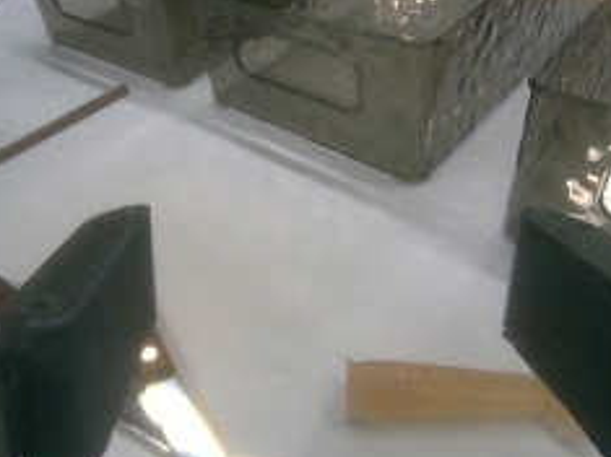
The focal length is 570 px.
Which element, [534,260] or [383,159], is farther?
[383,159]

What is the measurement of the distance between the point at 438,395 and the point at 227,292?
9.7 centimetres

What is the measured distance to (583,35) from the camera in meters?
0.238

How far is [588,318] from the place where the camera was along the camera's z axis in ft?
0.264

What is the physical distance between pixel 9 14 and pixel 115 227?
50.0 centimetres

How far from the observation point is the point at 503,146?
1.000 feet

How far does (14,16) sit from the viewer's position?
18.87 inches

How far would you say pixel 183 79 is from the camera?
0.370 meters

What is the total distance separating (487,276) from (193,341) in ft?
0.409

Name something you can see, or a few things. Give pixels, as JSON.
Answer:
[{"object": "beige-handled clear spoon", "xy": [443, 393]}]

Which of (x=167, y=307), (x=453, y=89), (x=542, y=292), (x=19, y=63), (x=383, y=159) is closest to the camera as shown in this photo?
(x=542, y=292)

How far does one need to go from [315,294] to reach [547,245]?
15.8cm

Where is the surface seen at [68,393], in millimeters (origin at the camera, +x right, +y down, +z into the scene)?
(-28, 19, 66)

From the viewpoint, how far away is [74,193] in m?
0.300

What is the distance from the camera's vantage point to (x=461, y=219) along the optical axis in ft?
0.878

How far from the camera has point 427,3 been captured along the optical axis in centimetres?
43.5

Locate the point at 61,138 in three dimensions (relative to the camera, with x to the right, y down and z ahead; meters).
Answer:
(-0.150, -0.055, 0.339)

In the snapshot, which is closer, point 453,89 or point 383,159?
point 453,89
